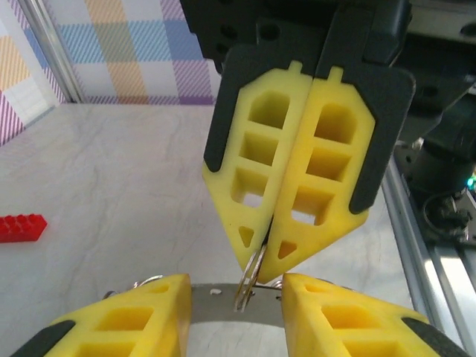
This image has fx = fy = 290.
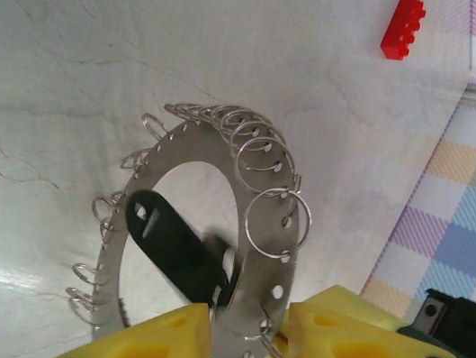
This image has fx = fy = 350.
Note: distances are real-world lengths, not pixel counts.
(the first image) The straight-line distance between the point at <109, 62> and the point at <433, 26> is seven hundred seventy-four millimetres.
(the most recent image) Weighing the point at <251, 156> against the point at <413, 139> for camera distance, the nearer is the point at <251, 156>.
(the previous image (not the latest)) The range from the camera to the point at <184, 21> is six hundred twenty-five millimetres.
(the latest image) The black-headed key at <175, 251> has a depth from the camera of one hundred thirty-five millimetres.
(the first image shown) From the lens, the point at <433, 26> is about ninety millimetres away.
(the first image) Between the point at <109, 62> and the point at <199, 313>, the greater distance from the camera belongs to the point at <109, 62>.
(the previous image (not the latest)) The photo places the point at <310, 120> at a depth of eighty-two millimetres.
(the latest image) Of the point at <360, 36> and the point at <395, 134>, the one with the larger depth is the point at <395, 134>.
